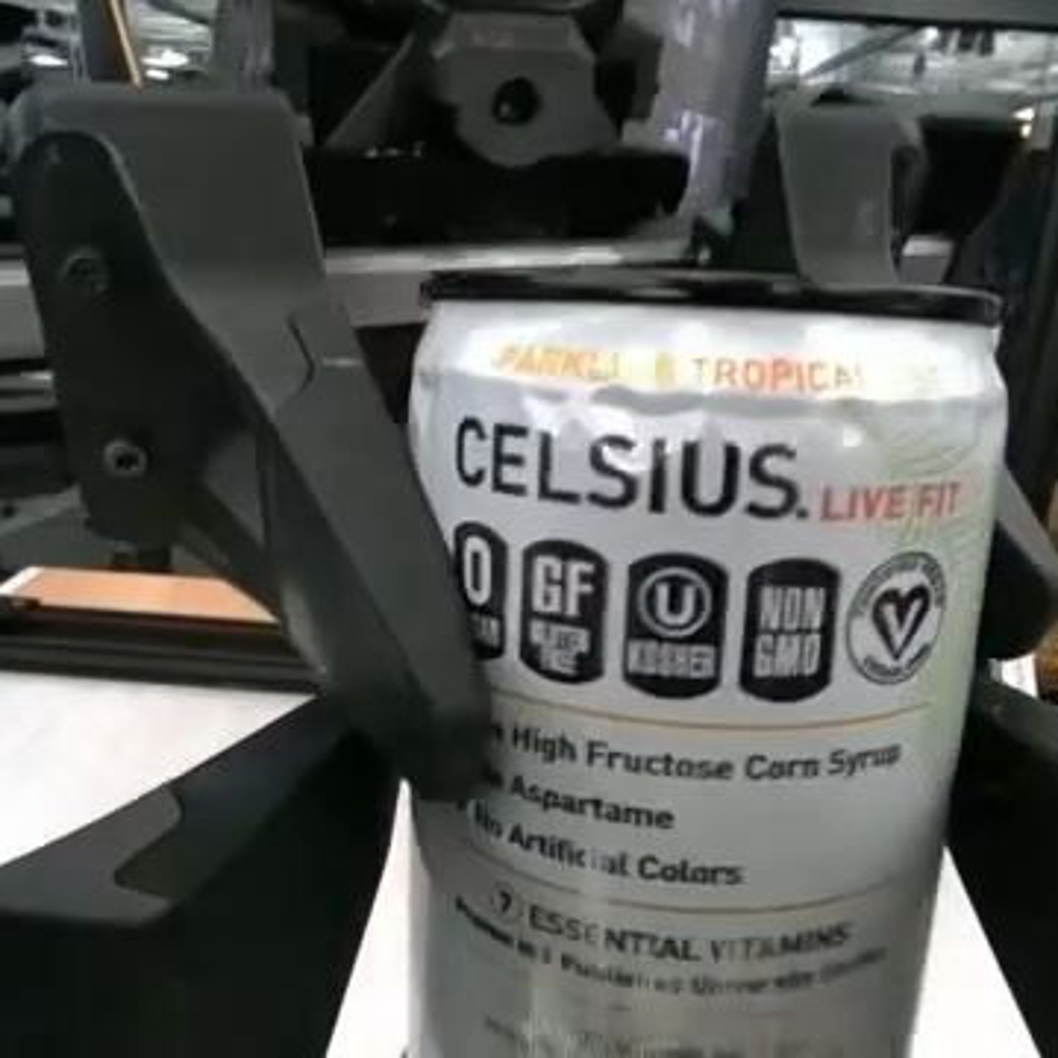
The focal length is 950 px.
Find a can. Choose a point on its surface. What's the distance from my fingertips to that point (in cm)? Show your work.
Where the fingertips would meet: at (657, 705), depth ≈ 11.0 cm
Can: at (709, 442), depth ≈ 6.8 cm
Forward = object depth - fingertip depth = 6.8 - 11.0 = -4.2 cm
Right of the fingertips ≈ 0.0 cm
Down from the fingertips ≈ -2.6 cm
Total distance = sqrt(forward^2 + right^2 + down^2) = sqrt((-4.2)^2 + 0.0^2 + (-2.6)^2) = 4.9 cm
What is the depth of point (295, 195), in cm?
9.9
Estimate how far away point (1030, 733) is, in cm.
8.6
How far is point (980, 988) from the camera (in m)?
0.449
